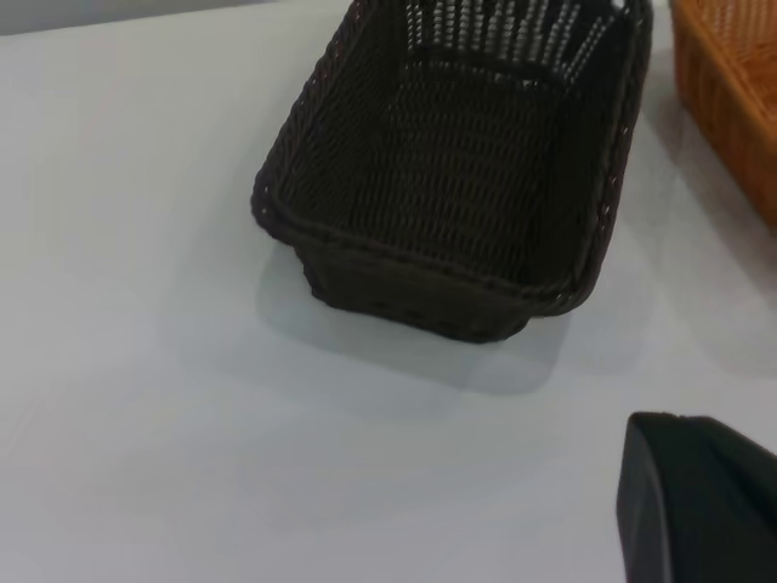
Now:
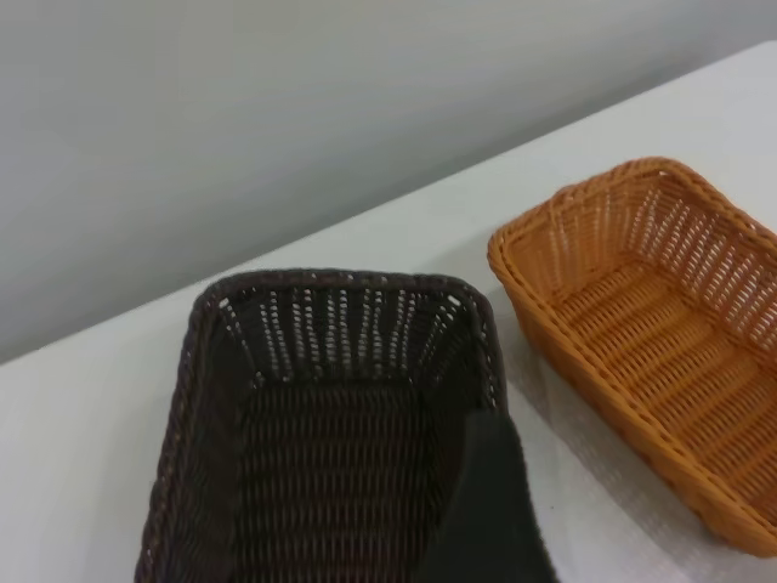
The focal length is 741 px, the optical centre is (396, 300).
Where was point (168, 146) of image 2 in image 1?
out of view
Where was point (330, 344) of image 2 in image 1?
[493, 25]
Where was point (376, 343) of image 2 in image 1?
[536, 36]
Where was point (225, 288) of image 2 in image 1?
out of view
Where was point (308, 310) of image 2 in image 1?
out of view
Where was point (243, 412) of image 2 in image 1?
[400, 72]
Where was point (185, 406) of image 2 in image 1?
[362, 6]
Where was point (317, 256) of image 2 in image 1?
out of view
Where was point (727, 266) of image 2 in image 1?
out of view
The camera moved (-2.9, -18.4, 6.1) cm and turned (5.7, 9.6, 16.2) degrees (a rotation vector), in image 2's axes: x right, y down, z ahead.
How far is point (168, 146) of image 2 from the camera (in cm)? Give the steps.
Same point in image 1: out of view, so can't triangulate
Depth ≈ 59.1 cm
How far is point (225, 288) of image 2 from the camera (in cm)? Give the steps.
Same point in image 1: out of view, so can't triangulate
Depth ≈ 48.9 cm
